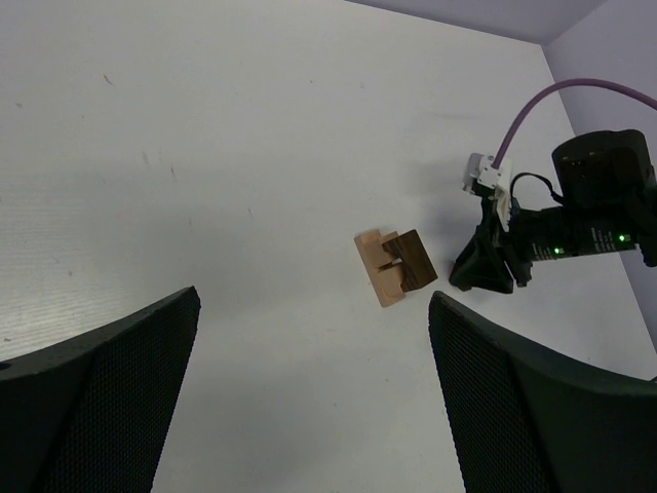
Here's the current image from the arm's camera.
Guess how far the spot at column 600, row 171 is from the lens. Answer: Roughly 14.2 inches from the viewpoint.
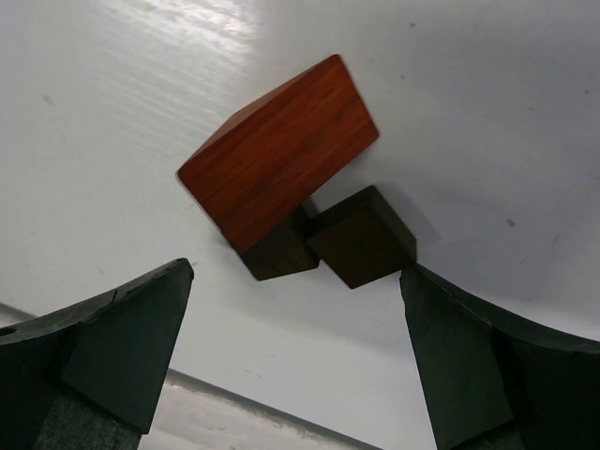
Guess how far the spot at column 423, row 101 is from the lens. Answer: Roughly 4.4 inches from the viewpoint.
